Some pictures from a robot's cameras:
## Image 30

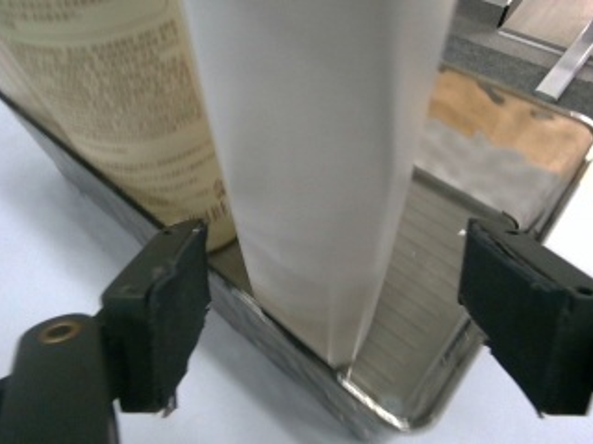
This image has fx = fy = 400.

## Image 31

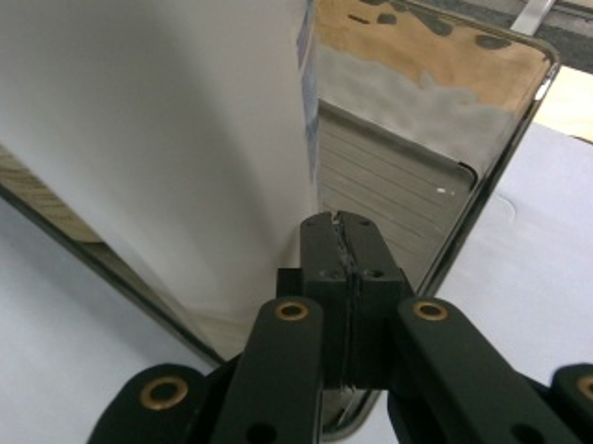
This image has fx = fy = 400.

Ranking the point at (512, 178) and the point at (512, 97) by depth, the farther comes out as the point at (512, 178).
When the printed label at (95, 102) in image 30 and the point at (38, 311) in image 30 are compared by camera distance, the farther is the point at (38, 311) in image 30.
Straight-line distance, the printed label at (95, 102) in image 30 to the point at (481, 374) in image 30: 0.197 meters.
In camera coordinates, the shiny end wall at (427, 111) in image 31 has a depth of 0.198 meters.
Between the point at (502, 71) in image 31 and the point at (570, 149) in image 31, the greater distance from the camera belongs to the point at (570, 149) in image 31.
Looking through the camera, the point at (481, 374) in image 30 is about 0.187 meters away.
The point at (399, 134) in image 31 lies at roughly 0.221 meters from the camera.
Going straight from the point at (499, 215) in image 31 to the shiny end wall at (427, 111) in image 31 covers 0.062 meters.
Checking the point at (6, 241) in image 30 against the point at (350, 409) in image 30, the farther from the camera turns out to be the point at (6, 241) in image 30.
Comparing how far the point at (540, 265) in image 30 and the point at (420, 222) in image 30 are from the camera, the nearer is the point at (540, 265) in image 30.
